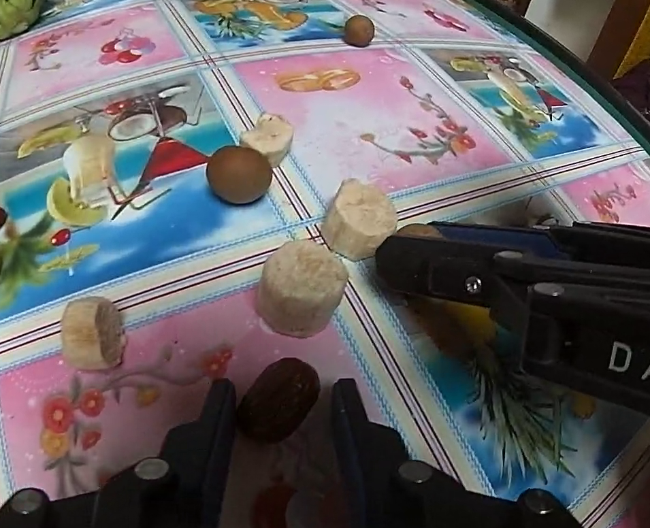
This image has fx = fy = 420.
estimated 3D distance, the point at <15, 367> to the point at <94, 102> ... 15.5 centimetres
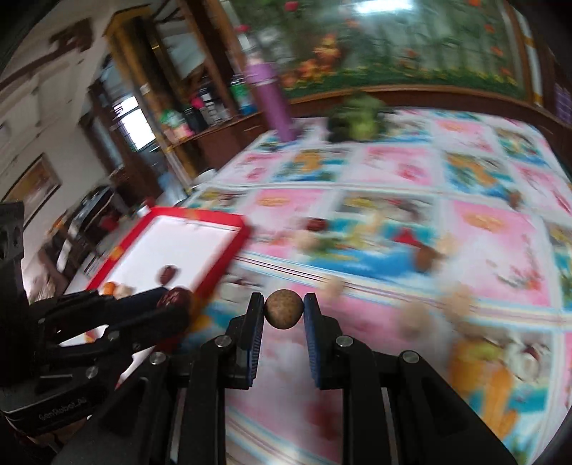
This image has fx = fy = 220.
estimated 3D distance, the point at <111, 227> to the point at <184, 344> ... 429.6 centimetres
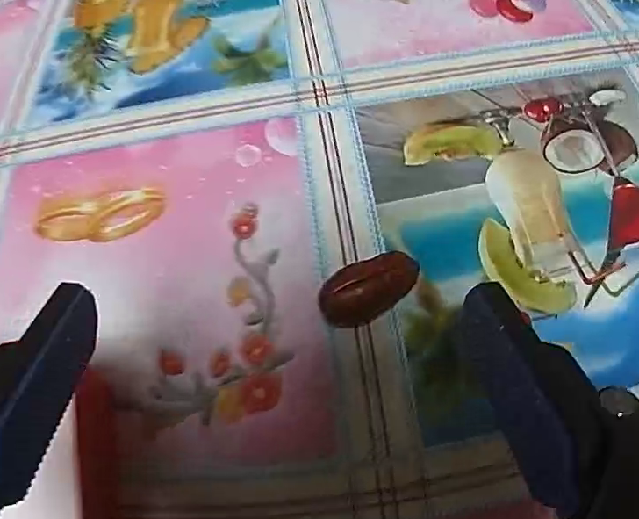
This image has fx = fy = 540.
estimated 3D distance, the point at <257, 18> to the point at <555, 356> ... 20.8 centimetres
